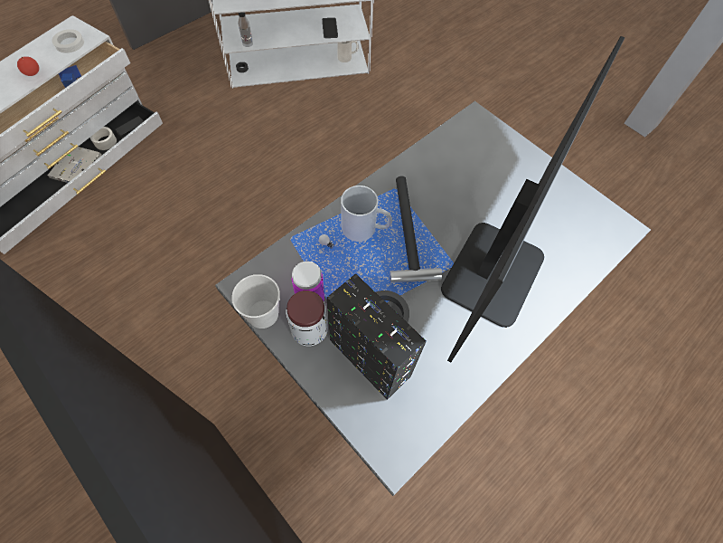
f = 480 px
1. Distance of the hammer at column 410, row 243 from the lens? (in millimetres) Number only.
1068
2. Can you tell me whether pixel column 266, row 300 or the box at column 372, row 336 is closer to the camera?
box at column 372, row 336
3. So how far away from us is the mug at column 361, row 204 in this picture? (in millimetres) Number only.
1100
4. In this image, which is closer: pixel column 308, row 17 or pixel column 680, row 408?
pixel column 680, row 408
